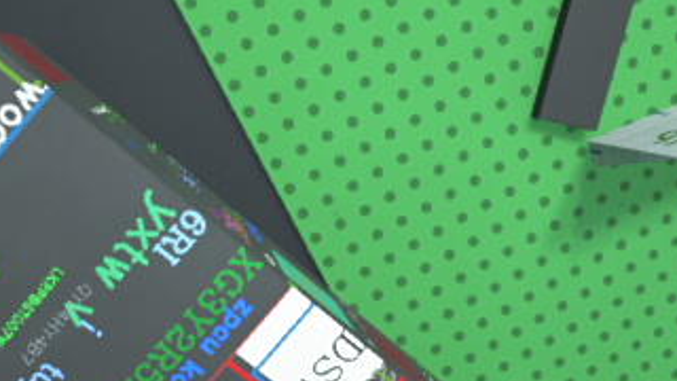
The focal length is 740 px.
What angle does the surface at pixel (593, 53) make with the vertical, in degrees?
approximately 90 degrees
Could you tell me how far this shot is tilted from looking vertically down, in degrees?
approximately 16 degrees
